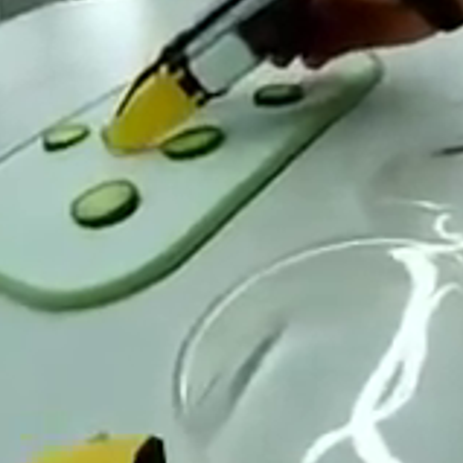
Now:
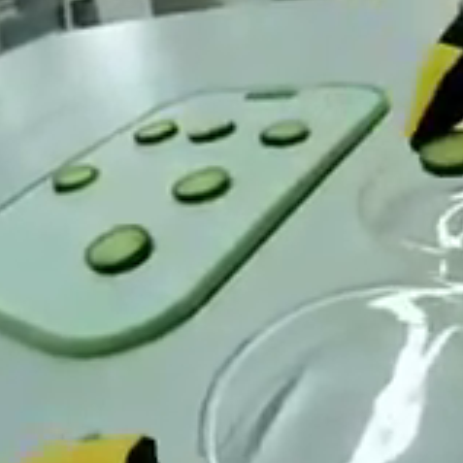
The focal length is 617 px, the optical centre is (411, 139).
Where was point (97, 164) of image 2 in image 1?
[88, 123]
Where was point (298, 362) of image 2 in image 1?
[283, 314]
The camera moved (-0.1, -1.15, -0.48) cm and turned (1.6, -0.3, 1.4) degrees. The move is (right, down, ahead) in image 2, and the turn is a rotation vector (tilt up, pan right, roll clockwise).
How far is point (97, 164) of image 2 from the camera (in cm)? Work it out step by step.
Same point in image 1: (88, 123)
Lens distortion: too large to triangulate
Depth ≈ 37.5 cm
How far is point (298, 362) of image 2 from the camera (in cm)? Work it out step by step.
Same point in image 1: (283, 314)
Lens distortion: too large to triangulate
Depth ≈ 19.3 cm
